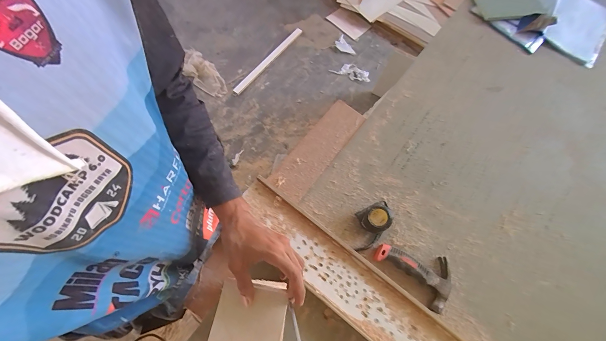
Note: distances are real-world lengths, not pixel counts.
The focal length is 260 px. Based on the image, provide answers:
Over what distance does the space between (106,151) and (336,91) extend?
1.48m

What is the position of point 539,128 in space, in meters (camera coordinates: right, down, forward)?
(0.613, -0.108, 0.670)

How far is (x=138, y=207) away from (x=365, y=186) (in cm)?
44.3

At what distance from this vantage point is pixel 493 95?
688mm

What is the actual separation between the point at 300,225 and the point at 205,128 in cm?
26.7

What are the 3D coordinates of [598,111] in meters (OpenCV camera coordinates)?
(0.774, -0.156, 0.677)

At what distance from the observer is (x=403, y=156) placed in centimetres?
61.8

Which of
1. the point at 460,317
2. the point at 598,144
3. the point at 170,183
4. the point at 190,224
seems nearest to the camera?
the point at 170,183

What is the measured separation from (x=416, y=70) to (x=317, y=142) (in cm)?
36.0

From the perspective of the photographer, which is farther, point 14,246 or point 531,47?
point 531,47

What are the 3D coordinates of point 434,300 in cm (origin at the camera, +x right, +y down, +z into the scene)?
(25.7, 25.3, 50.4)

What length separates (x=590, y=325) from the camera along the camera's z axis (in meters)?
0.51

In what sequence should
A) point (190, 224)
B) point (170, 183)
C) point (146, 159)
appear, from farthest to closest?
point (190, 224), point (170, 183), point (146, 159)

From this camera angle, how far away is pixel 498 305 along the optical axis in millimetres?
519

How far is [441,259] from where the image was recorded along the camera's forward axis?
0.54 meters

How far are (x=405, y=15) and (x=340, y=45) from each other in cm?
46.3

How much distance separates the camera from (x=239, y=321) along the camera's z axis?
1.247ft

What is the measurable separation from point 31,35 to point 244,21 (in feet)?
6.08

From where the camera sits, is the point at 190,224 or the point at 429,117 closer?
the point at 190,224

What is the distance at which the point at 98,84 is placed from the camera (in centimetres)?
21.5

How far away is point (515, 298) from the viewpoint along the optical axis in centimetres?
52.5

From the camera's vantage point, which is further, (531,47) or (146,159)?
(531,47)

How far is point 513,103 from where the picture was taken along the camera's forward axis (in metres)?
0.68
